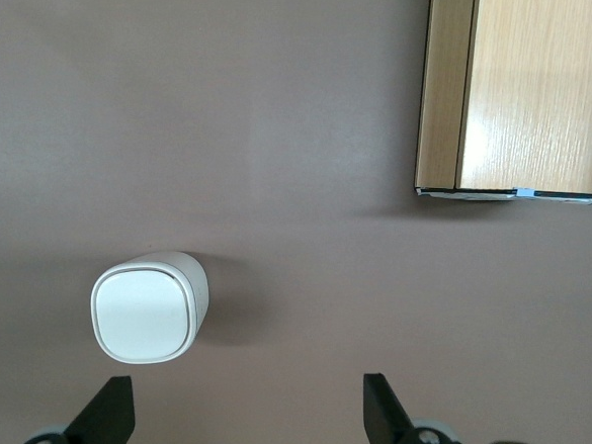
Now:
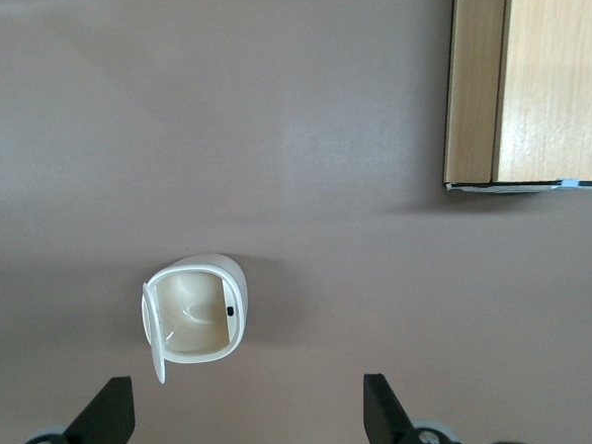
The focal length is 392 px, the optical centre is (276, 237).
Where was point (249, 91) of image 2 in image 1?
[217, 85]
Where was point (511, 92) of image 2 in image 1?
[477, 95]
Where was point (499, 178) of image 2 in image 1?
[462, 185]
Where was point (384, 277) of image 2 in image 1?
[350, 282]
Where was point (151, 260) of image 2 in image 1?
[112, 255]
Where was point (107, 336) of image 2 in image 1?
[66, 331]
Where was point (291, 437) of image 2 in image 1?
[251, 442]
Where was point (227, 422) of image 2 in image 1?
[186, 423]
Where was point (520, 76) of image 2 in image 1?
[487, 79]
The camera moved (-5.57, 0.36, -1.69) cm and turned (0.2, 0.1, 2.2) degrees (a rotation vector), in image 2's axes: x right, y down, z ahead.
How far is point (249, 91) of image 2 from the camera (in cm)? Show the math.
Same point in image 1: (217, 85)
Lens distortion: small
Without the rotation = (217, 85) rotated by (-0.2, -0.1, -2.2) degrees = (211, 89)
Shift in x = 211 - 249 = -38 px
Pixels from centre = 211 - 276 = -65 px
Depth = (focal length · move right - pixels from centre · move ahead) / shift = (392 · (-5.57) - (-65) · (-1.69)) / (-38) = (-2183.44 - 109.85) / (-38) = -2293.29 / (-38) = 60.3 cm
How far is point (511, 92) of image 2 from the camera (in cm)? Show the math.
Same point in image 1: (477, 95)
Lens distortion: small
Without the rotation = (477, 95) rotated by (-0.2, -0.1, -2.2) degrees = (470, 89)
Shift in x = 470 - 511 = -41 px
Pixels from centre = 470 - 276 = 194 px
Depth = (focal length · move right - pixels from centre · move ahead) / shift = (392 · (-5.57) - 194 · (-1.69)) / (-41) = (-2183.44 - (-327.86)) / (-41) = -1855.58 / (-41) = 45.3 cm
